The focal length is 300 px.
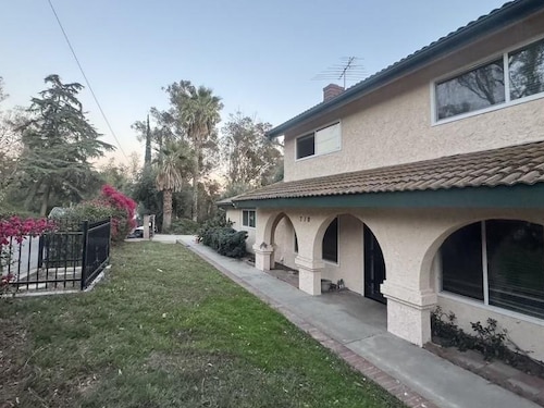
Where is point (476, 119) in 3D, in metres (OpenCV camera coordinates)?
(4.24, -1.79, 6.33)

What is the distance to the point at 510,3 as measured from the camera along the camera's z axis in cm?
511

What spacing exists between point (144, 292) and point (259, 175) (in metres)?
30.5

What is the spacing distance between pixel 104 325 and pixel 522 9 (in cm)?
951

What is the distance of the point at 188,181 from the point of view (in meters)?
33.5

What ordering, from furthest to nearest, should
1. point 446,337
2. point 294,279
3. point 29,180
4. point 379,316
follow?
point 29,180 > point 294,279 > point 379,316 > point 446,337

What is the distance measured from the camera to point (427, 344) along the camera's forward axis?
19.8 ft

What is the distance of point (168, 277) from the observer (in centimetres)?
1020

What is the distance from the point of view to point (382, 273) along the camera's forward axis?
352 inches

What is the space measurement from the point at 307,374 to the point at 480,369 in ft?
9.71

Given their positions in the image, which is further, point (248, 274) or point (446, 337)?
point (248, 274)

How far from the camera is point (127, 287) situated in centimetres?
849

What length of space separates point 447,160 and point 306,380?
5.14 m

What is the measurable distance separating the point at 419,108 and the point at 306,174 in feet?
16.8

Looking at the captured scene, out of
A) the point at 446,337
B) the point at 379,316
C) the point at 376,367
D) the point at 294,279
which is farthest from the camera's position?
the point at 294,279

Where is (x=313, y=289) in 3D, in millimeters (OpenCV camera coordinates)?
(1260, 2620, 9352)

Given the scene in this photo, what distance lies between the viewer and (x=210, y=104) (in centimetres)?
2979

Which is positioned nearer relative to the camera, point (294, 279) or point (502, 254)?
point (502, 254)

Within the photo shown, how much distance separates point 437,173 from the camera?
5612 millimetres

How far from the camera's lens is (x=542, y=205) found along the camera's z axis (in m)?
3.69

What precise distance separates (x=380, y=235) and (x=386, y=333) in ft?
6.73

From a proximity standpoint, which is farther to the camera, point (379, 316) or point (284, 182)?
point (284, 182)

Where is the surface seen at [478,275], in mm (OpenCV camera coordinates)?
(4112, 1420, 6220)
